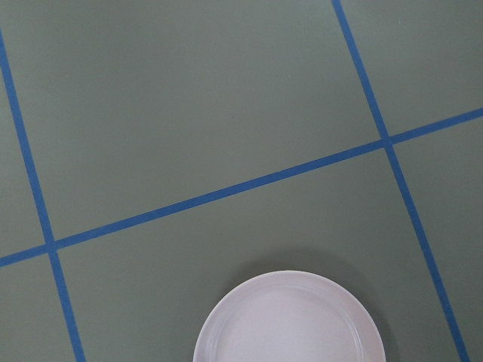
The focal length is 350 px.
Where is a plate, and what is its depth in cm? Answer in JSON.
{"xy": [285, 316], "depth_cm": 39.0}
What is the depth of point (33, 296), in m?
0.391
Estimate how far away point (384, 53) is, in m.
0.426
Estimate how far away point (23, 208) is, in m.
0.401
